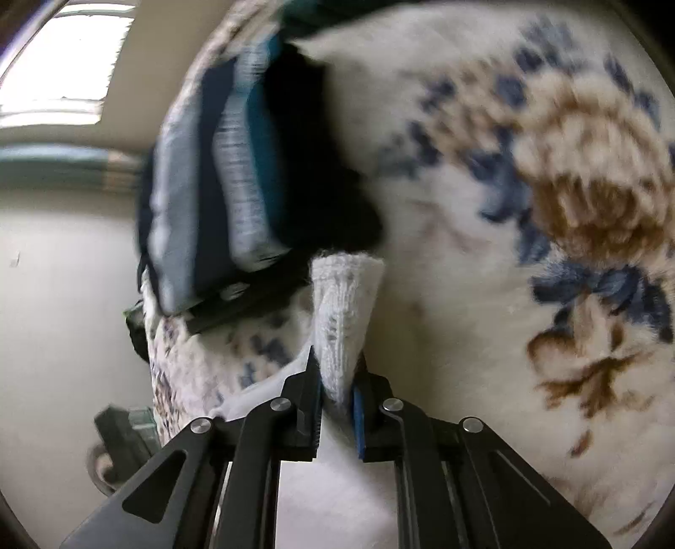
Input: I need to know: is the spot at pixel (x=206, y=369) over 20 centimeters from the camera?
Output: Yes.
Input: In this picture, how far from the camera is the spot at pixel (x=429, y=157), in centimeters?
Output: 13.5 centimeters.
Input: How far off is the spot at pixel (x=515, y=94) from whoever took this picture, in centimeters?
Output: 9.3 centimeters.
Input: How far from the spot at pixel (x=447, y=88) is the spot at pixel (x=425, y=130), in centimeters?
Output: 3.7 centimeters.
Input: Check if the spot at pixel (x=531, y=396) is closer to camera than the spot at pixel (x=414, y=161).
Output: Yes.
